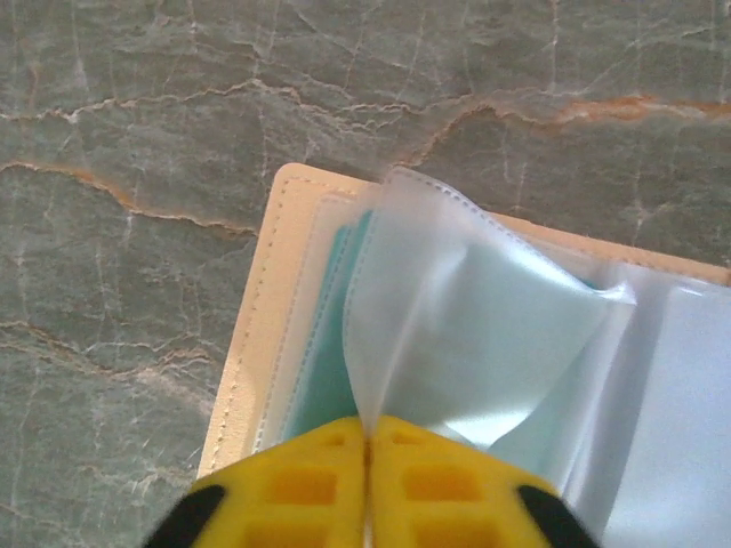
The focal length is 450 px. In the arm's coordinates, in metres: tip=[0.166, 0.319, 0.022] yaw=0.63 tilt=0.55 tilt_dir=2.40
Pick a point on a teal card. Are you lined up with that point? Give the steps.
Teal card: at (326, 354)
Spot straight below the gripper: (376, 427)
Gap right in the image ≈ -0.011 m
Gap up in the image ≈ 0.017 m
Image right, in the arm's axes = (cos(yaw), sin(yaw)) = (cos(0.63), sin(0.63)) = (0.808, 0.589)
Image up, in the arm's axes = (-sin(yaw), cos(yaw)) = (-0.589, 0.808)
Move = gap right · image right + gap up · image up = -0.011 · (0.808, 0.589) + 0.017 · (-0.589, 0.808) = (-0.019, 0.007) m
New position = tip + move = (0.166, 0.319) + (-0.019, 0.007) = (0.147, 0.326) m
Distance to move = √((-0.019)² + 0.007²) = 0.02025 m
Lined up (within 0.02 m)? 0.02025 ≥ 0.02, so no
